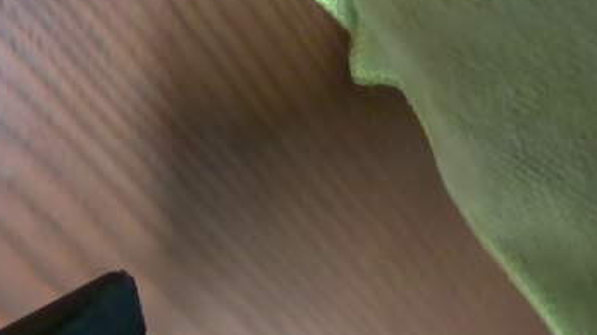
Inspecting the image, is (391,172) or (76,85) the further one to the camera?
(391,172)

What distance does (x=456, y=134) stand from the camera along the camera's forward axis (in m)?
0.11

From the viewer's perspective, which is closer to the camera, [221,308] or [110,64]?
[110,64]

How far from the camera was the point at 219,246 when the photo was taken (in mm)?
164

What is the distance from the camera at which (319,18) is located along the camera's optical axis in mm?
146

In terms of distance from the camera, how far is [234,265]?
168mm

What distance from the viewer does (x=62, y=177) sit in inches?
5.60

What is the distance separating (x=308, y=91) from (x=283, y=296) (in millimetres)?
65

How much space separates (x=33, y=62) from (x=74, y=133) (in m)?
0.02

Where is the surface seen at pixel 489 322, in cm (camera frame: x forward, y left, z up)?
(21.9, -7.6, -6.2)

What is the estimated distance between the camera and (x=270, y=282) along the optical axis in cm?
17.5

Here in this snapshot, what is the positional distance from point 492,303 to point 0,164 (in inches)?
6.77

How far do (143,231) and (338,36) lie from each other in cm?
7.2

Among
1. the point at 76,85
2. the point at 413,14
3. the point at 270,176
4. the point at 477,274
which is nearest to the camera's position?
the point at 413,14

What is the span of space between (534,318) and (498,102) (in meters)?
0.15

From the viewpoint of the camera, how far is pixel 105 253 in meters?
0.15

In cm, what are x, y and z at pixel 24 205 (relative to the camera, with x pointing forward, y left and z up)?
(14.2, 6.3, -0.8)

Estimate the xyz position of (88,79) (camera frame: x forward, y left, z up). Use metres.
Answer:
(0.135, 0.047, 0.020)

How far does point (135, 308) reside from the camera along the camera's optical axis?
0.10 metres

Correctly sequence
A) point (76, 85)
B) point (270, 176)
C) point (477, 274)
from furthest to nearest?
point (477, 274), point (270, 176), point (76, 85)

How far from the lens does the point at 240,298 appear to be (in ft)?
0.57

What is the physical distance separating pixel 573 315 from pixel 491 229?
0.02 metres

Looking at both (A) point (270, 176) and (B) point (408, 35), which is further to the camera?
(A) point (270, 176)
